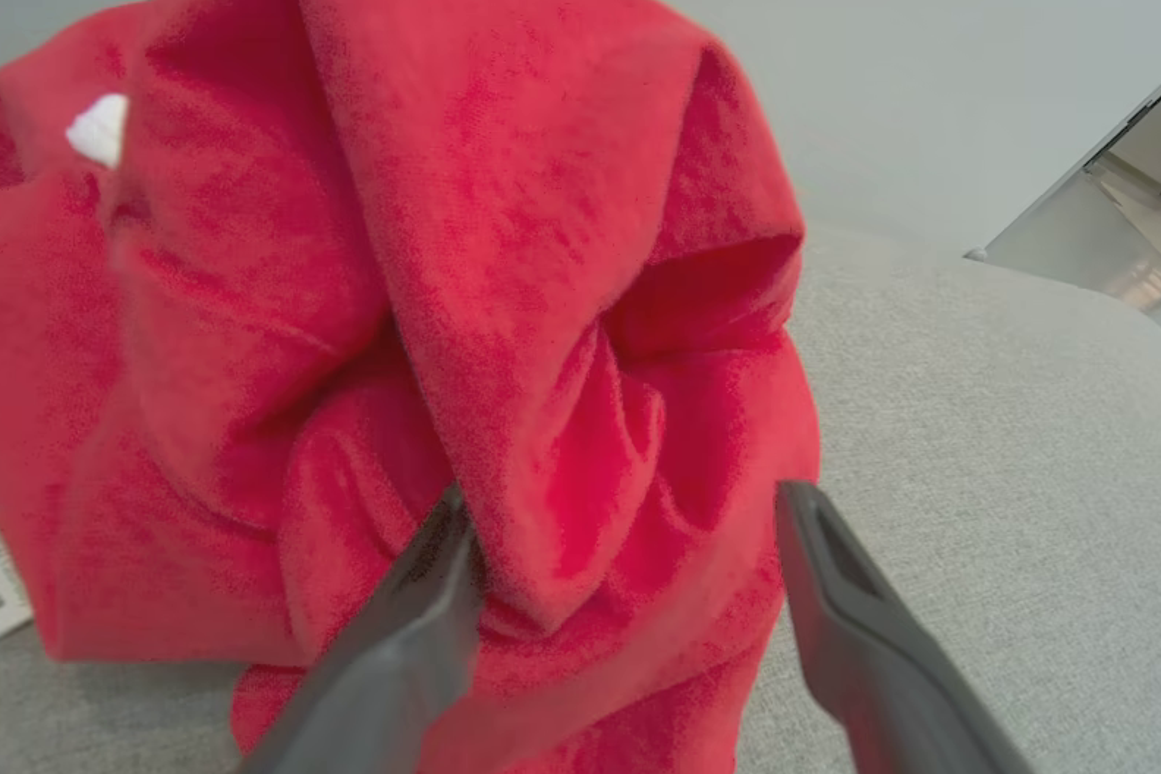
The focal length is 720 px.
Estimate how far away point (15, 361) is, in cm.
11.4
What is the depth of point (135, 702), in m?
0.138
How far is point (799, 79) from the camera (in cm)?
66.6
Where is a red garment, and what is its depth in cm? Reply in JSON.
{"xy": [415, 270], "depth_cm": 8.2}
